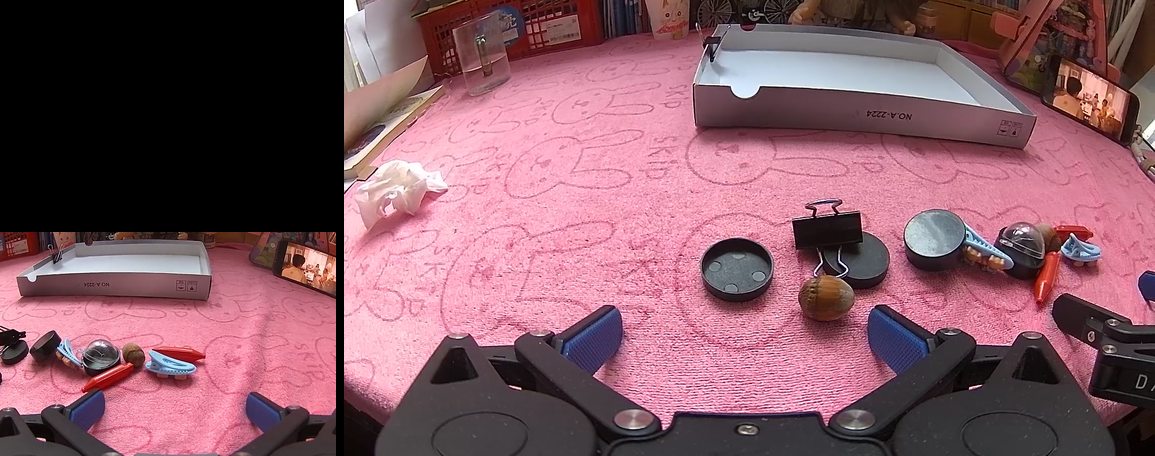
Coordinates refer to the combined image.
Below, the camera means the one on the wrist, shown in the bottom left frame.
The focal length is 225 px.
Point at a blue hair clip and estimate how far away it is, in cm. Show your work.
Pixel: (169, 368)
Opposite edges: (149, 361), (189, 375)
Size in the image = sqrt((189 - 149)^2 + (375 - 361)^2) = 42 px
Physical size: about 3.4 cm
Depth = focal length * physical size / size in the image = 225 * 3.4 / 42 = 18.2 cm
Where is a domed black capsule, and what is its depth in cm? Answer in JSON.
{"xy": [101, 357], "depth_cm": 17.5}
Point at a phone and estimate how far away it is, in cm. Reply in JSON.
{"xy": [313, 269], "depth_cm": 35.6}
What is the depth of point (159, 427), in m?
0.141
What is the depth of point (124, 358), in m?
0.184
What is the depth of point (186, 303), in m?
0.285
